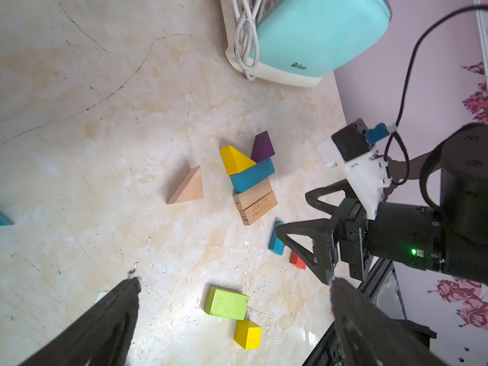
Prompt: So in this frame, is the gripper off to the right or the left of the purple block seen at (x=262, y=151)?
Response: left

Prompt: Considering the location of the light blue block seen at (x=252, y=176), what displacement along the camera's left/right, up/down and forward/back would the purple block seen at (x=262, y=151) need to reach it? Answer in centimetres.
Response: left: 1.9 centimetres, then down: 3.9 centimetres, then back: 1.3 centimetres

